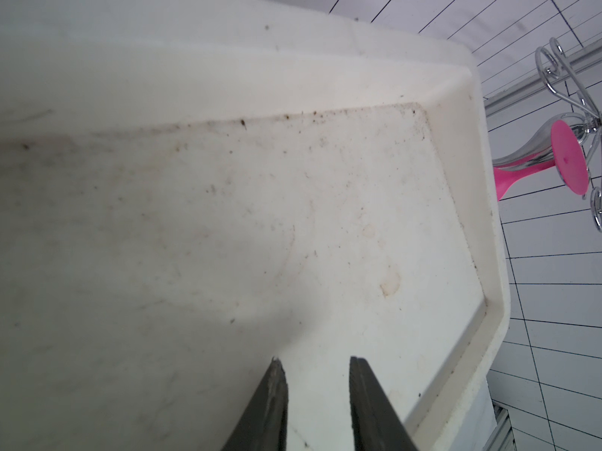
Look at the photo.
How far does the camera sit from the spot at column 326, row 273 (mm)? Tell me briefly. In this image, the depth of the spot at column 326, row 273 is roughly 117 mm.
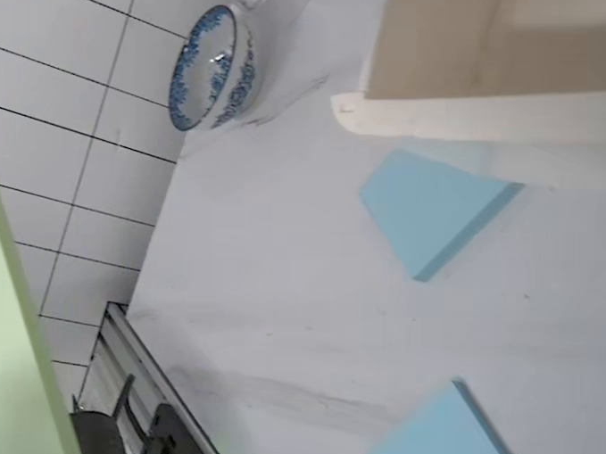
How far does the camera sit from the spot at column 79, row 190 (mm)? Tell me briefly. In this image, the depth of the spot at column 79, row 190 is roughly 724 mm.
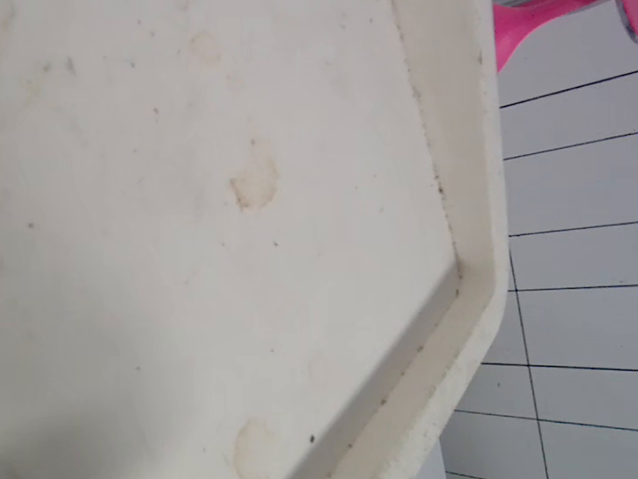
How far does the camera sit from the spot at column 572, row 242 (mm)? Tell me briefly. In this image, the depth of the spot at column 572, row 242 is roughly 710 mm.
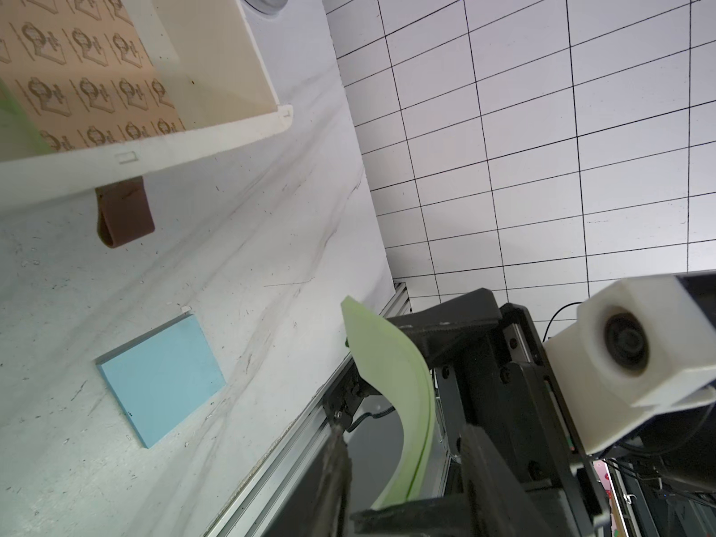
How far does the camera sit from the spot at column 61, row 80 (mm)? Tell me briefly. In this image, the depth of the spot at column 61, row 80 is roughly 172 mm.
